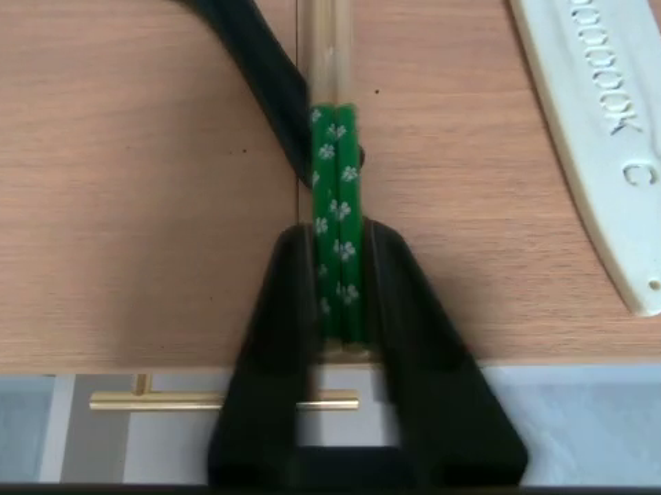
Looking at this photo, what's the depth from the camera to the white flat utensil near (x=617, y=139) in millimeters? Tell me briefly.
152mm from the camera.
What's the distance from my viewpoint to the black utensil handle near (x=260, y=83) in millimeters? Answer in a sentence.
It's 151mm away.
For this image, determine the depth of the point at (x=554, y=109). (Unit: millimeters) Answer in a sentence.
It's about 154mm away.
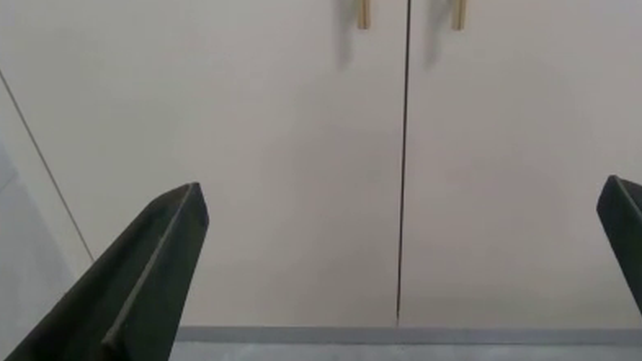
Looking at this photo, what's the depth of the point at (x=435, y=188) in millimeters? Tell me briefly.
568mm from the camera.
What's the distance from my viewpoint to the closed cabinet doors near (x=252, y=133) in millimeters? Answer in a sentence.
It's 540mm away.
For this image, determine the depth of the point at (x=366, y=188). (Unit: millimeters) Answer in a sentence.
It's about 574mm away.
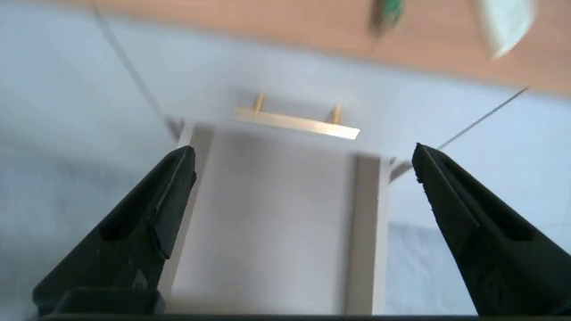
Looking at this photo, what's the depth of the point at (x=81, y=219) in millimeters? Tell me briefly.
899mm from the camera.
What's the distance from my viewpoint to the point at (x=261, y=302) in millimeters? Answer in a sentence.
It's 570mm away.
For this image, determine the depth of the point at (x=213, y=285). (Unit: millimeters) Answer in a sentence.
It's about 560mm away.
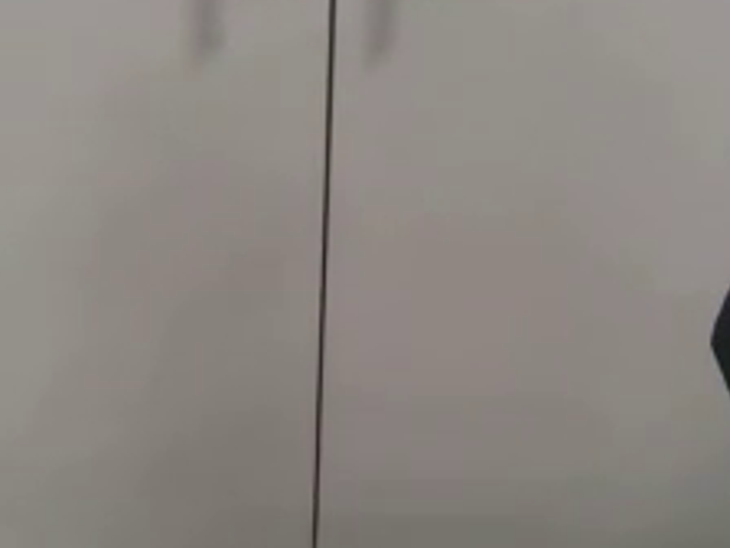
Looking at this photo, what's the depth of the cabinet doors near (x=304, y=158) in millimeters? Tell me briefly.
521mm from the camera.
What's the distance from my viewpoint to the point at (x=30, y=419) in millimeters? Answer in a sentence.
It's 612mm away.
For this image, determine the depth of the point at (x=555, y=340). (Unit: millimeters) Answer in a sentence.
It's about 609mm away.
